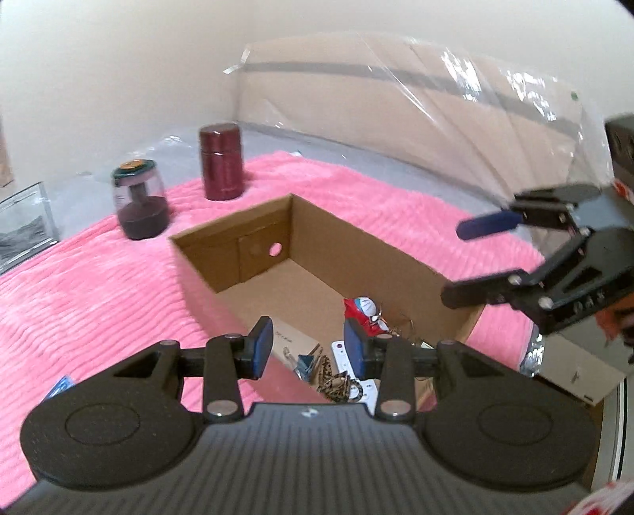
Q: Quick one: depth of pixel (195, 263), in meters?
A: roughly 0.392 meters
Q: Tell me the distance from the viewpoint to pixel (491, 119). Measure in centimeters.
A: roughly 76.0 centimeters
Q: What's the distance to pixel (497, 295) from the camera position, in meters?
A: roughly 0.142 meters
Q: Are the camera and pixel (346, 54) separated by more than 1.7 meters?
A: nope
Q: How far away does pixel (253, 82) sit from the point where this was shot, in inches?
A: roughly 53.9 inches
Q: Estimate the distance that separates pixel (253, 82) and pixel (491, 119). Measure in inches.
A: roughly 46.2 inches
